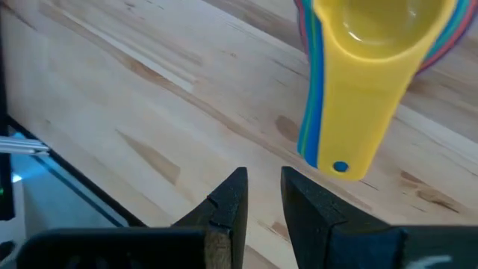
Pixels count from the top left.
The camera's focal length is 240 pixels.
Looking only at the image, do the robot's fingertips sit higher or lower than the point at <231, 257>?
Higher
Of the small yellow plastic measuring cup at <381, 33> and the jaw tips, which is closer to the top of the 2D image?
The small yellow plastic measuring cup at <381, 33>
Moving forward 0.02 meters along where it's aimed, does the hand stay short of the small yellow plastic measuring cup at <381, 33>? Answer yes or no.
Yes
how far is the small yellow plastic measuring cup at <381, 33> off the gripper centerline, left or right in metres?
Right: 0.062 meters
